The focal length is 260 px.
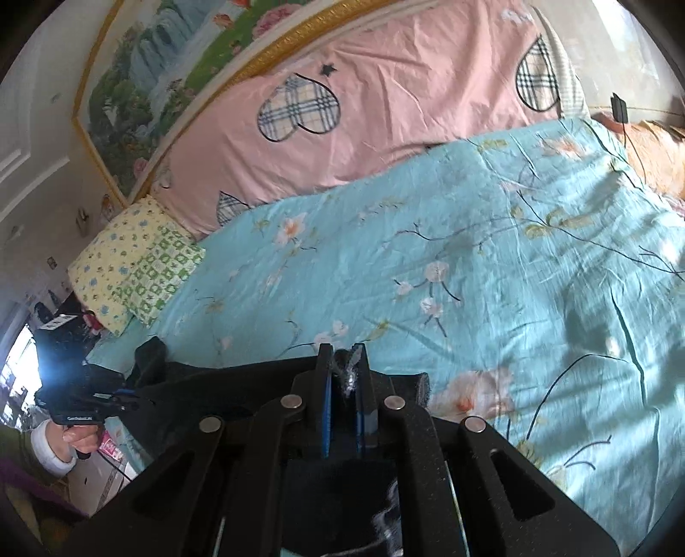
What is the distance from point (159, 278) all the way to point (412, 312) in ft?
2.783

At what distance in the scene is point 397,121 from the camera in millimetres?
459

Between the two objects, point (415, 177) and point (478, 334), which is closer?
point (478, 334)

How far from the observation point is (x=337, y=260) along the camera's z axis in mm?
376

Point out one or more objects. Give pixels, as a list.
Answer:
- gold framed landscape painting (180, 77)

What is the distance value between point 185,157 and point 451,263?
0.827m

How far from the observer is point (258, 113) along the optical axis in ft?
1.782

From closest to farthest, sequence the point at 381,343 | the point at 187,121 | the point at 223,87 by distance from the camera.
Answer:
1. the point at 381,343
2. the point at 223,87
3. the point at 187,121

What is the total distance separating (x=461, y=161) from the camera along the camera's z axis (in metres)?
0.389

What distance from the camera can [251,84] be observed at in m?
0.553

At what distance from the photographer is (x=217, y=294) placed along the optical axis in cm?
56.2

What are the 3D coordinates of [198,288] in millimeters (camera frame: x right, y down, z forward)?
(-393, 17, 658)

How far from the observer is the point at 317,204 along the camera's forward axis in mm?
584

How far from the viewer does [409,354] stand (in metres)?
0.205

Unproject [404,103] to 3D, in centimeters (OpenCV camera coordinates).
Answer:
(13.1, -36.3, 43.7)

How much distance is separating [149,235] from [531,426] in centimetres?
112.3

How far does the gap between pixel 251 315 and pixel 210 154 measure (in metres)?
0.533

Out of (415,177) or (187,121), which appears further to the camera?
(187,121)
